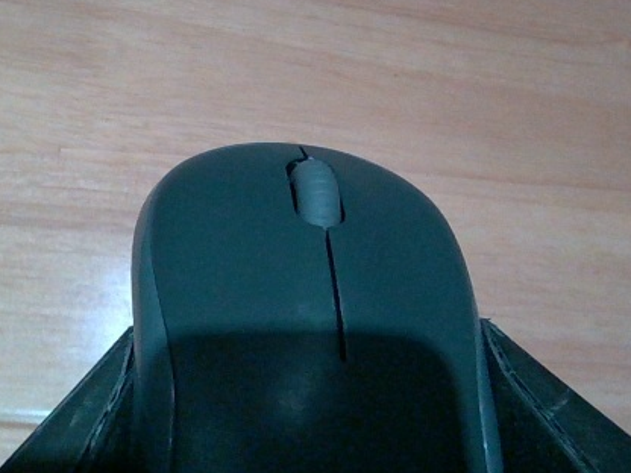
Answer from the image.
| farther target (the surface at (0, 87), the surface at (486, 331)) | The surface at (0, 87). |
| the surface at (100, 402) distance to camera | 3.0 inches. |
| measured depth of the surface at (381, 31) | 7.7 inches. |
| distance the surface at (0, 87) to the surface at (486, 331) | 5.4 inches. |
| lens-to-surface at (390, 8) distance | 7.9 inches. |
